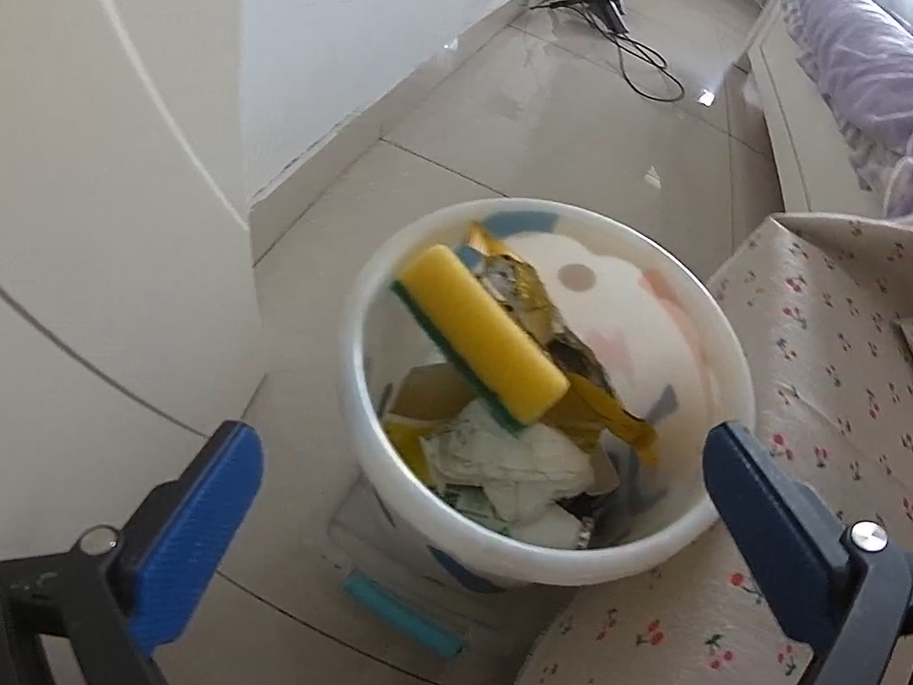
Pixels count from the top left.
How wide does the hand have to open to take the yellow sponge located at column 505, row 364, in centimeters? Around 3.1 cm across.
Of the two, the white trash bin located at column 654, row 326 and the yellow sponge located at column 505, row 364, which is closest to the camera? The yellow sponge, it seems.
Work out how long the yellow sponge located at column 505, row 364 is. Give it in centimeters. Looks like 8.6 cm.
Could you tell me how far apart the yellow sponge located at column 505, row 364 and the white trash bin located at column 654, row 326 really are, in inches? approx 4.4 in
